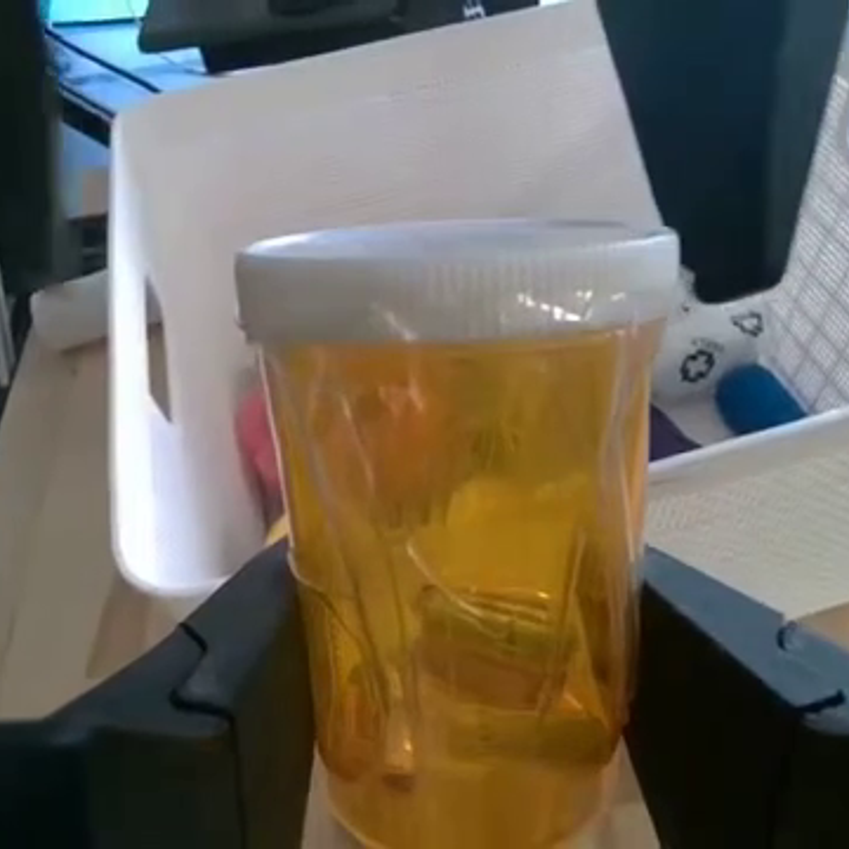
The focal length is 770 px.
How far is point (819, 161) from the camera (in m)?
0.408
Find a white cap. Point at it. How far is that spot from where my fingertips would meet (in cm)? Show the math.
Where the fingertips would meet: pixel (474, 556), depth ≈ 10.9 cm
White cap: pixel (435, 281), depth ≈ 6.6 cm
Ahead = object depth - fingertip depth = 6.6 - 10.9 = -4.3 cm
Right of the fingertips ≈ -0.8 cm
Down from the fingertips ≈ -3.1 cm
Straight-line distance = √(ahead² + right² + down²) = √((-4.3)² + (-0.8)² + (-3.1)²) = 5.4 cm
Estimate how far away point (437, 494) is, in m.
0.074
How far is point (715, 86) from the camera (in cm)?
9.2
